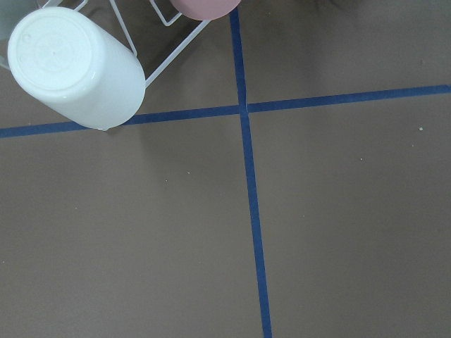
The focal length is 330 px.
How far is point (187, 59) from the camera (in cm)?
35.7
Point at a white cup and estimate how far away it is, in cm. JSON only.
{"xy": [66, 61], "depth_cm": 19.3}
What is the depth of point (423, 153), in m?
0.371
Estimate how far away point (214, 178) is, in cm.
36.2
